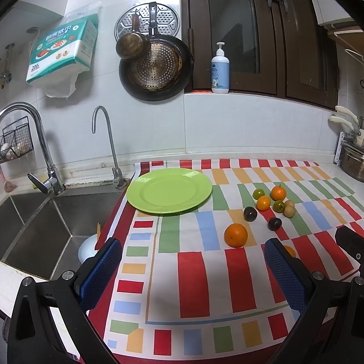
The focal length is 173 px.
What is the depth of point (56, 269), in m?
0.427
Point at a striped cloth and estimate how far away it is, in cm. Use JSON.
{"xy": [209, 268], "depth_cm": 25.2}
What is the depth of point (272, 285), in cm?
21.3
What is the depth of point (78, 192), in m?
0.504
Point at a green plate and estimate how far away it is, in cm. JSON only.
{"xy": [169, 190], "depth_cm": 45.3}
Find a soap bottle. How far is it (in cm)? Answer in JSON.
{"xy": [219, 70], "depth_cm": 45.5}
